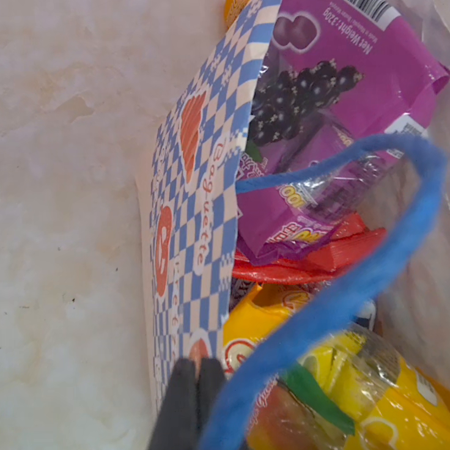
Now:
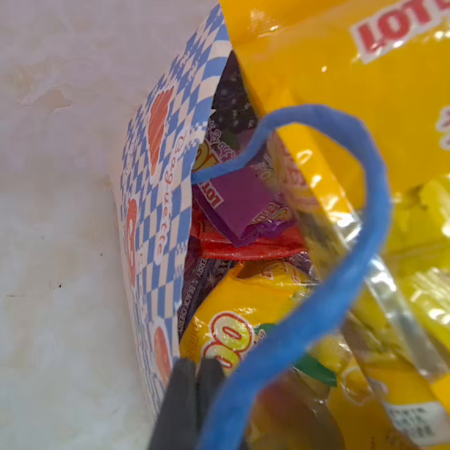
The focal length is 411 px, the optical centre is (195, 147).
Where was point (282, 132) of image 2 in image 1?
moved
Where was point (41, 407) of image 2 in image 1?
[49, 425]
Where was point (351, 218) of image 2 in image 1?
moved
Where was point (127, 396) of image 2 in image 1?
[136, 420]
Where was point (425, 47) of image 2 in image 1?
moved
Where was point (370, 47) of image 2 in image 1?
moved
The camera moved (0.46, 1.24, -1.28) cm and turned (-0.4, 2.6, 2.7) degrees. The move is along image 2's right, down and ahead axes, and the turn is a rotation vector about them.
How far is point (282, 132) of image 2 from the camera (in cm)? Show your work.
In image 1: it moved, so can't triangulate
Depth ≈ 10.0 cm
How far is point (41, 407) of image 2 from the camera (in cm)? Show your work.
In image 1: (49, 425)
Lens distortion: small, but non-square pixels can throw off triangulation
Depth ≈ 35.5 cm
